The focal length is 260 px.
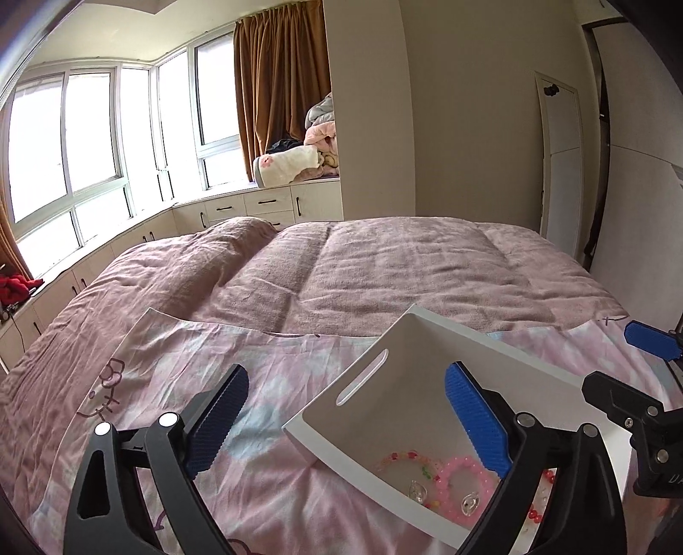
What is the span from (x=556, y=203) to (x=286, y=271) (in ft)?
5.395

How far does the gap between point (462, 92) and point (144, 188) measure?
2.850 meters

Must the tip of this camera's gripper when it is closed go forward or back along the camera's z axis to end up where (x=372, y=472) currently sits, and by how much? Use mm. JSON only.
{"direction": "forward", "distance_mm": 91}

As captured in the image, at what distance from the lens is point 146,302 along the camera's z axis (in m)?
0.428

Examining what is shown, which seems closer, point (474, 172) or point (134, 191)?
point (474, 172)

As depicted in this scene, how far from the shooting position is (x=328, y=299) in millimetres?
481

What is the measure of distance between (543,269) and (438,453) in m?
0.505

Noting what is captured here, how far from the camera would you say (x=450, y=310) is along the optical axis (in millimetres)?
415

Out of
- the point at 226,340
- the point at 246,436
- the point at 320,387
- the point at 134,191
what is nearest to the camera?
the point at 246,436

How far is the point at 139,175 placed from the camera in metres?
1.839

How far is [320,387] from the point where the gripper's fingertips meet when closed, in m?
0.195

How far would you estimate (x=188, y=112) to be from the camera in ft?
5.858

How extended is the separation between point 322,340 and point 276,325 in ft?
0.312

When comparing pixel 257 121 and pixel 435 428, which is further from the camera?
pixel 257 121

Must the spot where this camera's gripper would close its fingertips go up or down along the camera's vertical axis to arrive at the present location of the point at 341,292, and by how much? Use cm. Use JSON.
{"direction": "up", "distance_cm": 3.9}

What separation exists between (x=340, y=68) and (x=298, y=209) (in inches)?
37.79

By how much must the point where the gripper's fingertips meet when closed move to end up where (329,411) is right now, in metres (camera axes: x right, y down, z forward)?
(-0.013, 0.070, 0.088)

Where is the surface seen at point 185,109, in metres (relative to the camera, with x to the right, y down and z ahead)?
(-1.596, -1.865, 1.765)

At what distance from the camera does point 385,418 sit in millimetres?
275

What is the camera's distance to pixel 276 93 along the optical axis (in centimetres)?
156.3

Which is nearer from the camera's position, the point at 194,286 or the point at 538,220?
the point at 194,286

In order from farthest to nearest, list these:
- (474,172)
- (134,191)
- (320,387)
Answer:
1. (134,191)
2. (474,172)
3. (320,387)

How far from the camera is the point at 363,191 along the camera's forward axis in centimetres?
126.0

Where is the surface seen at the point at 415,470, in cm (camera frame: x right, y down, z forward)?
(7.2, 17.8, 21.6)

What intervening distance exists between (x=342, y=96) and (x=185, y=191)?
83.99 inches

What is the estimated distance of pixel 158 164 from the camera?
2043 millimetres

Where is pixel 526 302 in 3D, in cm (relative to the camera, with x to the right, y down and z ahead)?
(33.7, 1.3, 40.4)
